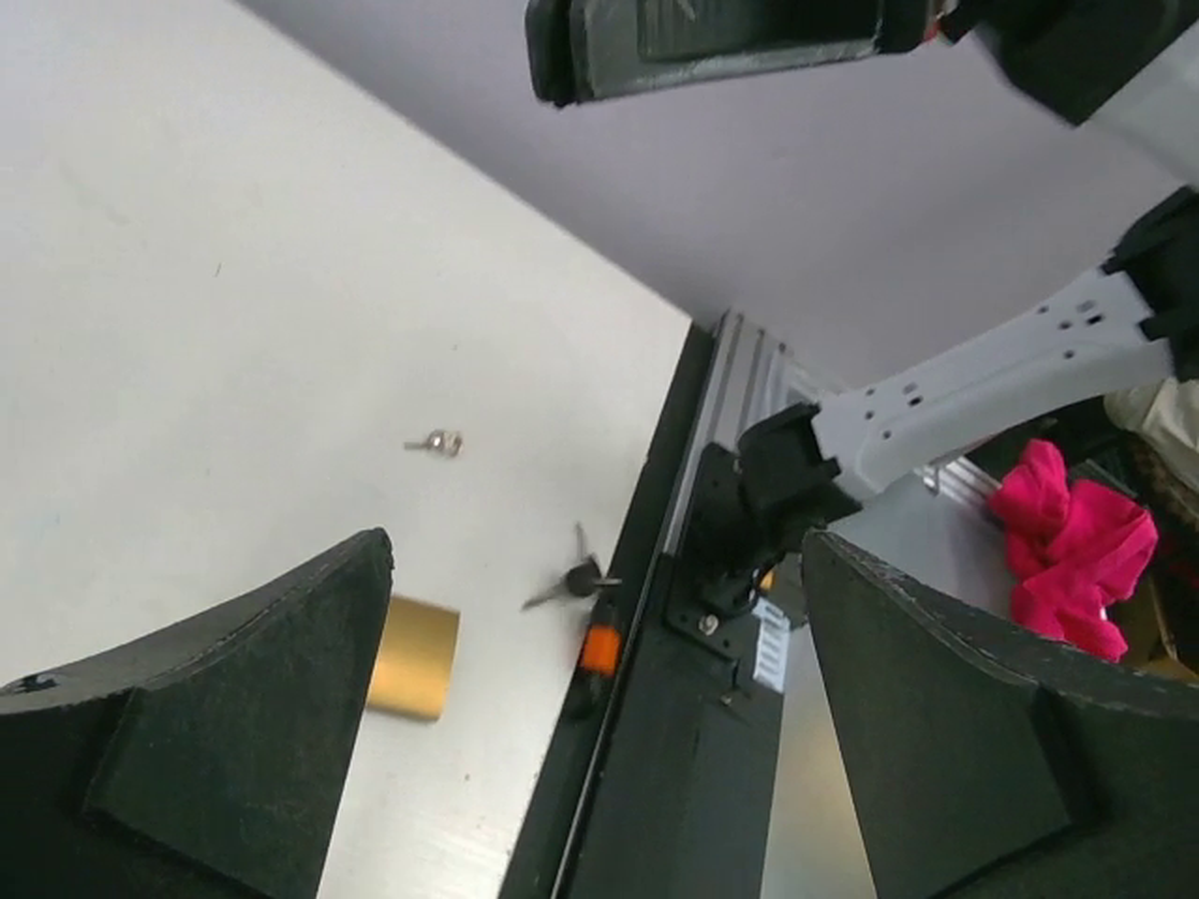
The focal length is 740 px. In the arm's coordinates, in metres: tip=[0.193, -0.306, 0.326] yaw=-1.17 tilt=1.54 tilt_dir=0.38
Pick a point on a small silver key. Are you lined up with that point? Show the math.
Small silver key: at (443, 441)
Where the gripper would land if it went straight down: (292, 821)
Gap right in the picture: about 0.041 m
Gap up in the picture: about 0.252 m
Picture right, in the arm's axes = (cos(yaw), sin(yaw)) = (cos(-1.17), sin(-1.17)) = (0.390, -0.921)
Picture up, in the arm's axes = (-sin(yaw), cos(yaw)) = (0.921, 0.390)
Move = gap right * picture right + gap up * picture up = 0.041 * (0.390, -0.921) + 0.252 * (0.921, 0.390) = (0.248, 0.061) m
Target = tip + move = (0.193, -0.306) + (0.248, 0.061) = (0.441, -0.245) m
Distance to move = sqrt(0.248^2 + 0.061^2) = 0.255 m
Lined up (within 0.02 m)? 0.255 >= 0.02, so no
